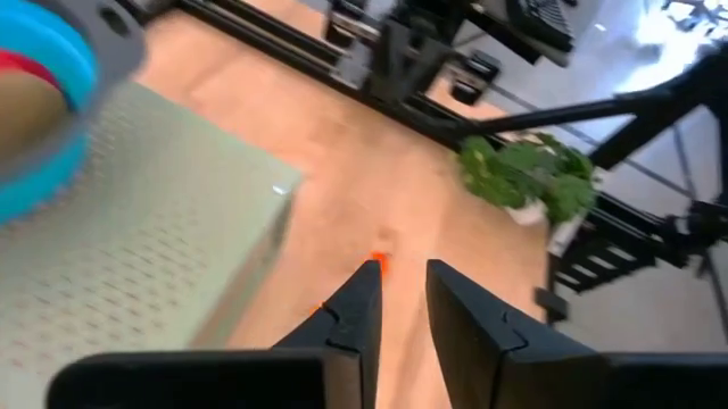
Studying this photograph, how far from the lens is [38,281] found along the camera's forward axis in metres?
0.225

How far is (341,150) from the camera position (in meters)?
0.567

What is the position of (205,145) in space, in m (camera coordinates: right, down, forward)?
(-0.139, -0.054, 0.314)

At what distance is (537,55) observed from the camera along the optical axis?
0.880 m

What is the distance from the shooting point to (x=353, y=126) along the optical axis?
1.969 feet

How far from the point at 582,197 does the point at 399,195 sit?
10.08 inches

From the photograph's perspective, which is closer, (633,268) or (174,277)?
(174,277)

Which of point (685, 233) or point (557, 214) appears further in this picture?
point (685, 233)

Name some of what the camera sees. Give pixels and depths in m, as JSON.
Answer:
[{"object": "green plant", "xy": [529, 175], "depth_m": 0.546}, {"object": "blue bowl", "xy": [46, 126], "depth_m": 0.220}]

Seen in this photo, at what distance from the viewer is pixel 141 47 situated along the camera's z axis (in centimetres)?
24.6

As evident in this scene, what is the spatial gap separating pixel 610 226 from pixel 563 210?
0.242 metres

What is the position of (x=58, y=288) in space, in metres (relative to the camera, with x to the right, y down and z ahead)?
(-0.192, 0.050, 0.226)

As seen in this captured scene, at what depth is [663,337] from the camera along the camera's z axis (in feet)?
5.686

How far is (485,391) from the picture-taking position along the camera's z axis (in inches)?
2.53

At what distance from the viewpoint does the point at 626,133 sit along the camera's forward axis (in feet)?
1.742

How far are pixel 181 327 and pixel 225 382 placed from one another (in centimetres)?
23.6

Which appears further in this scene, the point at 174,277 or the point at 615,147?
the point at 615,147

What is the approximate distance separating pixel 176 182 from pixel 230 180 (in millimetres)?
40
